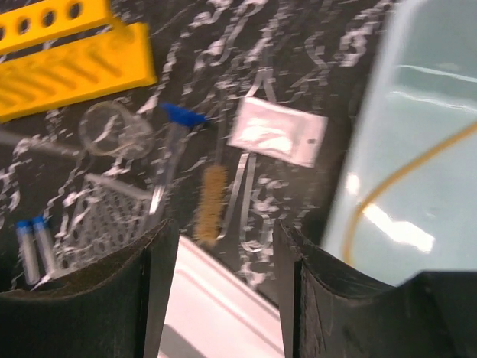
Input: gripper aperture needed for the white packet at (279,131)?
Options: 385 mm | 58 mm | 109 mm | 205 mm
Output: 58 mm
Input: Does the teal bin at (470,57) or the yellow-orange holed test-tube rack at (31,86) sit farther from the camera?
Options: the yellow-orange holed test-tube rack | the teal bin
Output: the yellow-orange holed test-tube rack
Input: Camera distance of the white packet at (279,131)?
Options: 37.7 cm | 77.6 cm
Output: 37.7 cm
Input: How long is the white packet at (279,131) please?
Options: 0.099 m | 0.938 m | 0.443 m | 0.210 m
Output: 0.099 m
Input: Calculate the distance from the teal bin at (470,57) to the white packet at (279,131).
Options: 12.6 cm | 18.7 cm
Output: 18.7 cm
